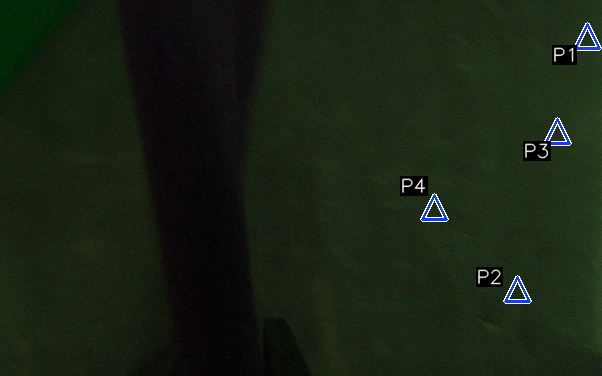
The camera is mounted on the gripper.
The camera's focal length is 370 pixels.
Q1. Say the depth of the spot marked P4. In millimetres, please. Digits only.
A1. 194

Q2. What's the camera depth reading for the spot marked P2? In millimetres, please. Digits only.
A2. 189

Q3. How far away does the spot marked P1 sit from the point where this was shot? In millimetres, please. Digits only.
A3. 171

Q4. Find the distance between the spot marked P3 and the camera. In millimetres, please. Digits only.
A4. 178

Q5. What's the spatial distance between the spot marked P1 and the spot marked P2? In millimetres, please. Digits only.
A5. 107

